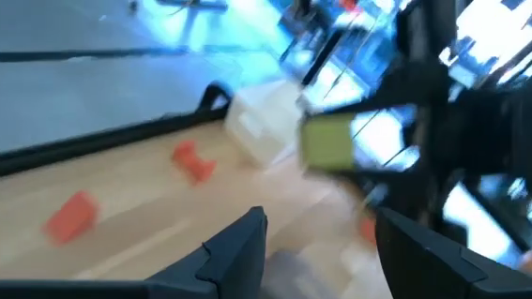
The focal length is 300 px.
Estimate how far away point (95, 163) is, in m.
0.421
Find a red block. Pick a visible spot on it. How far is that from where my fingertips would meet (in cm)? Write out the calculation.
Where the fingertips would meet: at (317, 224), depth ≈ 11.0 cm
Red block: at (72, 219), depth ≈ 34.4 cm
Ahead = object depth - fingertip depth = 34.4 - 11.0 = 23.4 cm
Right of the fingertips ≈ -25.8 cm
Down from the fingertips ≈ 3.6 cm
Distance = √(ahead² + right² + down²) = √(23.4² + (-25.8)² + 3.6²) = 35.0 cm
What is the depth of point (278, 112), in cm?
69.5
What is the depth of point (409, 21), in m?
0.213
